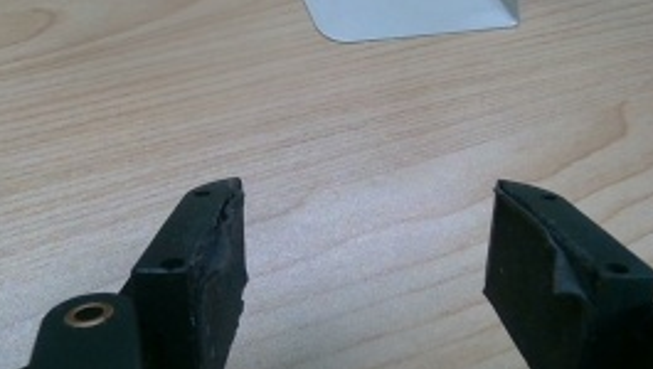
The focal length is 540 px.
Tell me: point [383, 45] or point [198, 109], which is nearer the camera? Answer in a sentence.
Of point [383, 45] and point [198, 109], the camera is closer to point [198, 109].
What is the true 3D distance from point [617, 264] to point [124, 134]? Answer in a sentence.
The real-world distance between point [617, 264] and point [124, 134] is approximately 13.0 centimeters.
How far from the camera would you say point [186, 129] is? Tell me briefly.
The camera depth at point [186, 129] is 15.9 centimeters.
